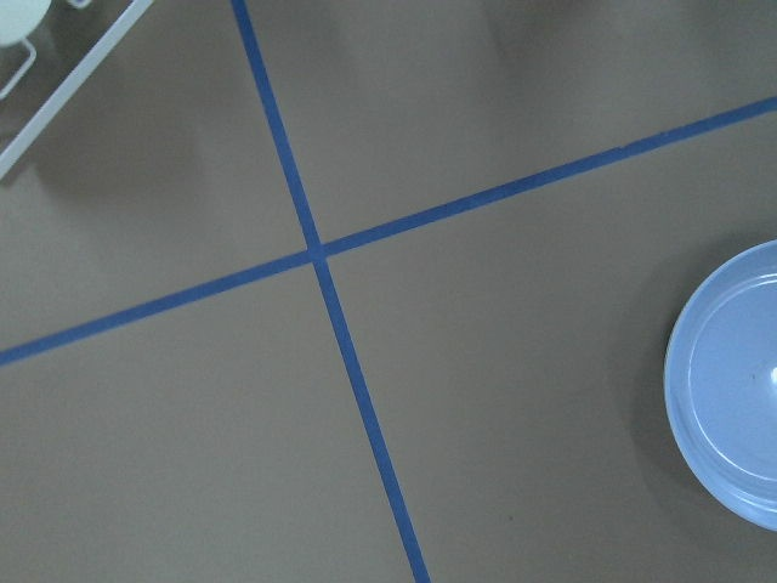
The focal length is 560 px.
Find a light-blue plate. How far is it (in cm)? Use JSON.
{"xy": [721, 355], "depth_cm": 39.9}
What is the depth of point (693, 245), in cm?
40.8
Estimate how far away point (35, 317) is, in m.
0.404
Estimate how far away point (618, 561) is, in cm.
40.0
